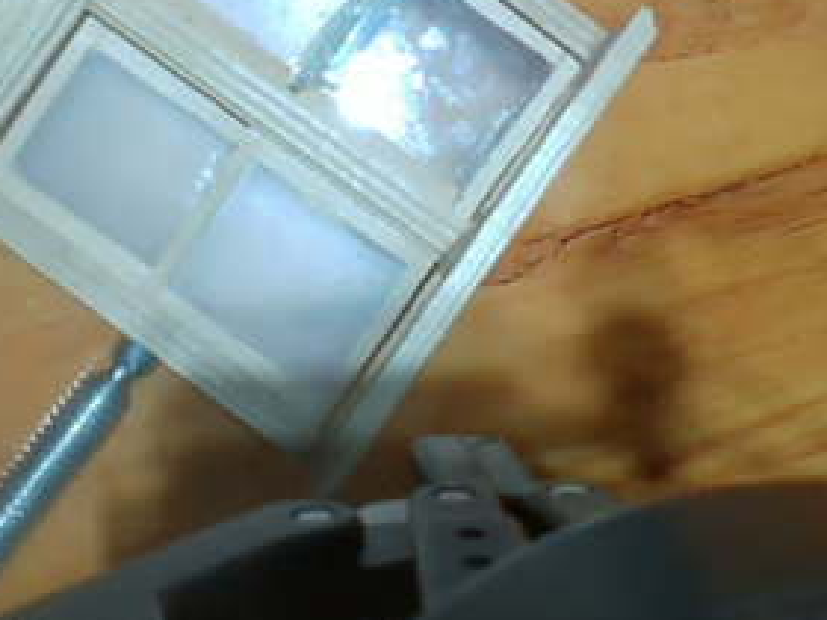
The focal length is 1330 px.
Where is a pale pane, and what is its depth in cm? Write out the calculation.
Pixel: (119, 155)
Endpoints: (51, 107), (191, 206)
Size in pixels = sqrt((191 - 51)^2 + (206 - 107)^2) = 171 px
True size ≈ 4.5 cm
Distance from the camera = focal length * true size / size in pixels = 1330 * 4.5 / 171 = 35.0 cm
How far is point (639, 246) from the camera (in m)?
0.372
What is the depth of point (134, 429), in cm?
36.8
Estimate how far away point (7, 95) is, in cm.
34.3
